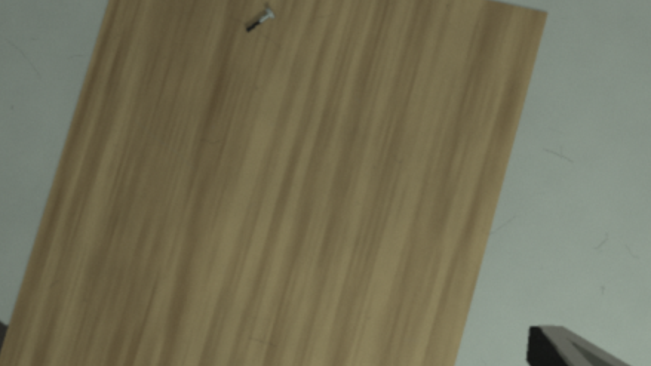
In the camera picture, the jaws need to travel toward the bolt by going up.
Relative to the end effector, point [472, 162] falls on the right.
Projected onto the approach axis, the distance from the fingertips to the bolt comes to 11.1 inches.
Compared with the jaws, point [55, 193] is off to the left.
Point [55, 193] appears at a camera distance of 15.3 inches.
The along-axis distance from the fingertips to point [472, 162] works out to 9.5 inches.
